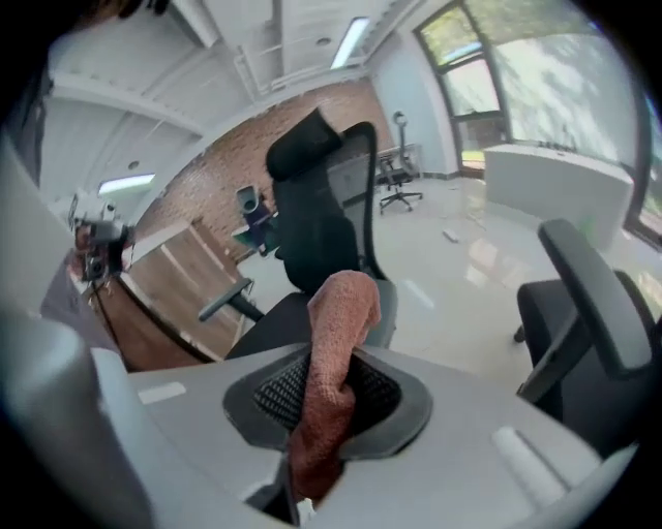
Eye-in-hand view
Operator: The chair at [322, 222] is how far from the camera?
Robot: approx. 54.1 cm
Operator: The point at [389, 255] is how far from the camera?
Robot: approx. 134.3 cm
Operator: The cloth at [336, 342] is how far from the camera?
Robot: approx. 8.4 cm
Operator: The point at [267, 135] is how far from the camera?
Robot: approx. 237.1 cm
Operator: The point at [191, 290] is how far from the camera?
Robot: approx. 84.6 cm
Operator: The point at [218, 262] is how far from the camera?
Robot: approx. 123.1 cm
